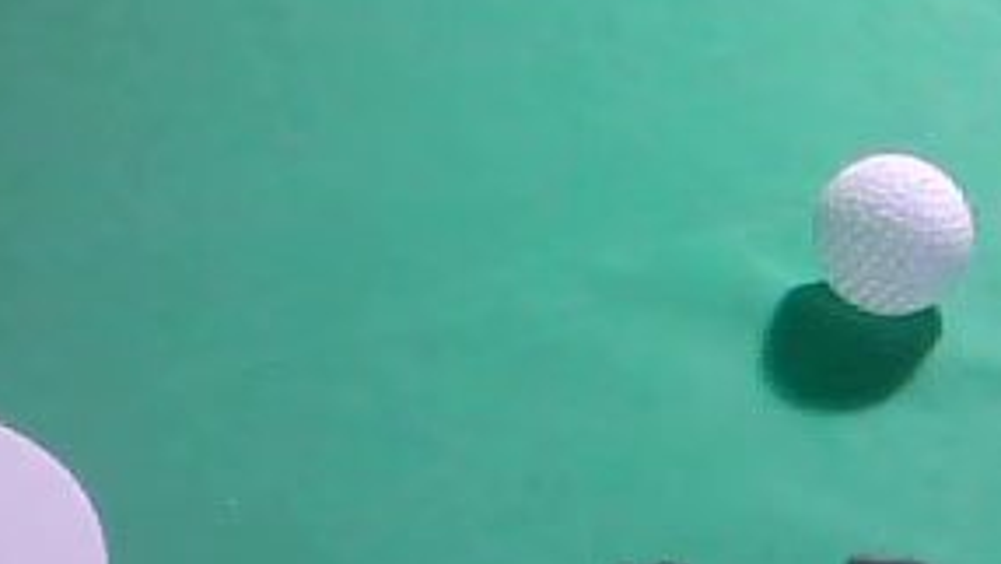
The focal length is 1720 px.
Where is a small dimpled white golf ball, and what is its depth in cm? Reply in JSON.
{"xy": [897, 232], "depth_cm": 41.0}
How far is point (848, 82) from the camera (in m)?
0.518
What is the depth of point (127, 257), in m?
0.450
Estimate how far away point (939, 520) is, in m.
0.382
